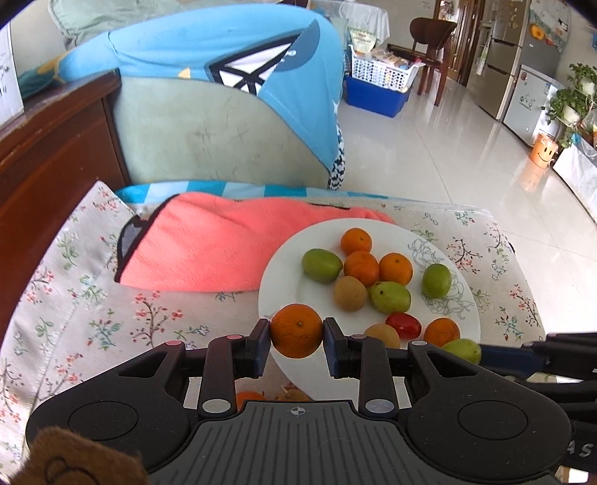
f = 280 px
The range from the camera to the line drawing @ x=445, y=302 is 24.2 cm.
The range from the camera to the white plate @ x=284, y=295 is 23.0 cm.
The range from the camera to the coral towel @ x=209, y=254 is 24.4 cm.
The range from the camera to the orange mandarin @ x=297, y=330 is 13.8 cm.
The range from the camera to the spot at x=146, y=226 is 24.0 cm.
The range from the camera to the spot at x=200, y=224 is 25.9 cm.
